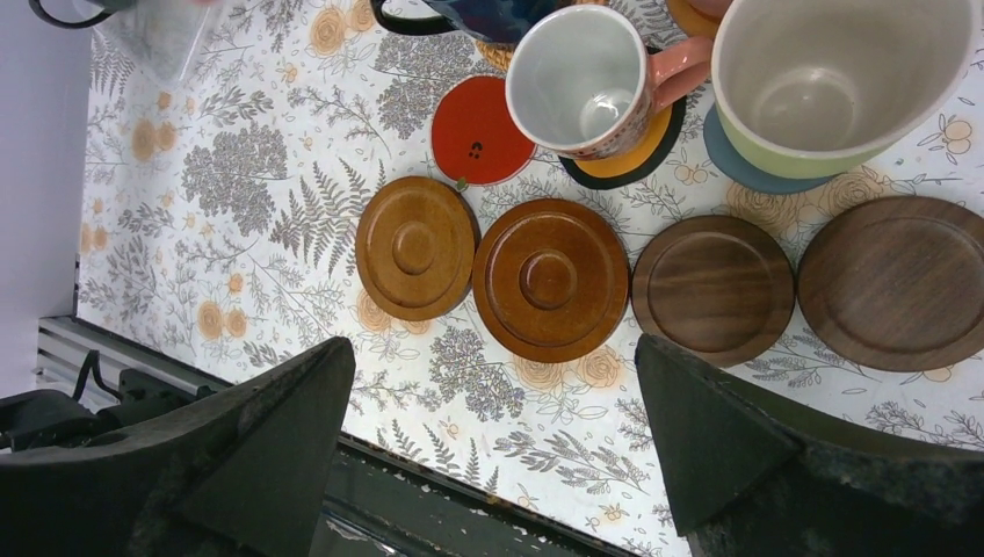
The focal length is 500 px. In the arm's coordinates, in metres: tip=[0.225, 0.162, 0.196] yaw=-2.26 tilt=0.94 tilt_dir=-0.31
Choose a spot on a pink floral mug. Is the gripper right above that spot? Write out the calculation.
Pink floral mug: at (588, 87)
Spot straight below the gripper: (631, 306)
Offset right in the image ≈ -0.022 m
Offset up in the image ≈ 0.134 m
Image right, in the arm's axes = (cos(yaw), sin(yaw)) = (cos(-2.26), sin(-2.26)) = (-0.636, -0.772)
Image up, in the arm's axes = (-sin(yaw), cos(yaw)) = (0.772, -0.636)
Move = offset right × image right + offset up × image up = -0.022 × (-0.636, -0.772) + 0.134 × (0.772, -0.636) = (0.117, -0.068) m
New position = tip + move = (0.225, 0.162) + (0.117, -0.068) = (0.342, 0.094) m
Distance to move = √(0.117² + (-0.068)²) = 0.135 m
Lined up (within 0.02 m)? 0.135 ≥ 0.02, so no
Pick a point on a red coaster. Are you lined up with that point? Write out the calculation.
Red coaster: at (483, 151)
Spot straight below the gripper: (631, 306)
Offset right in the image ≈ -0.106 m
Offset up in the image ≈ 0.108 m
Image right, in the arm's axes = (cos(yaw), sin(yaw)) = (cos(-2.26), sin(-2.26)) = (-0.636, -0.772)
Image up, in the arm's axes = (-sin(yaw), cos(yaw)) = (0.772, -0.636)
Move = offset right × image right + offset up × image up = -0.106 × (-0.636, -0.772) + 0.108 × (0.772, -0.636) = (0.151, 0.013) m
New position = tip + move = (0.225, 0.162) + (0.151, 0.013) = (0.376, 0.175) m
Distance to move = √(0.151² + 0.013²) = 0.152 m
Lined up (within 0.02 m)? 0.152 ≥ 0.02, so no
